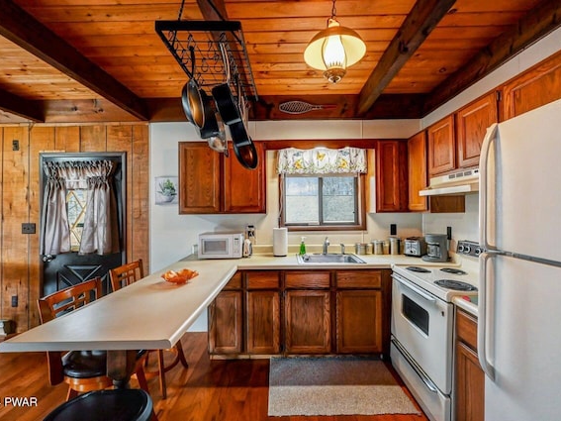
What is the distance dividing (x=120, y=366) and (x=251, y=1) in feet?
6.37

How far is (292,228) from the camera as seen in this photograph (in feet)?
10.3

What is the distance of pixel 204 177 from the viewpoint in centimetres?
282

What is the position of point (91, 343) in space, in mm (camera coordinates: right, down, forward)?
(-680, 477, 993)

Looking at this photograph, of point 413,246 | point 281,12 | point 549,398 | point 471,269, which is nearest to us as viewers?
point 549,398

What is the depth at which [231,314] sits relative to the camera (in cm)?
249

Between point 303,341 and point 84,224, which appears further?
point 84,224

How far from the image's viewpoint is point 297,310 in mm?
2488

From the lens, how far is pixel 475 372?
140cm

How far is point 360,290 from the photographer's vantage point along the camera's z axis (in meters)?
2.48

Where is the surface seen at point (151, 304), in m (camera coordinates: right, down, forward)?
(-0.64, 0.47, 1.38)

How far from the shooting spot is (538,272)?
96cm

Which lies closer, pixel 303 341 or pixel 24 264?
pixel 303 341

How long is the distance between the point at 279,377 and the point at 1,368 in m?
2.44

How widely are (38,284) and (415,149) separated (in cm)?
423

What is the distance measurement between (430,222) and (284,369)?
207 cm

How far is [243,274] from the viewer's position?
2491 mm

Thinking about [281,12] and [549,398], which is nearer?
[549,398]

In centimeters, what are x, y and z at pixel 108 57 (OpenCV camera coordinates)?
(-134, -119, 215)

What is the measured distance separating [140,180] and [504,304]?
3.23 meters

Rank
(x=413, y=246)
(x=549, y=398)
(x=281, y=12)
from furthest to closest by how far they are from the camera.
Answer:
(x=413, y=246) → (x=281, y=12) → (x=549, y=398)

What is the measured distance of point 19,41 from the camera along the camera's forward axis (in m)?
1.64

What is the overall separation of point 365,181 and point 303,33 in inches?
68.7
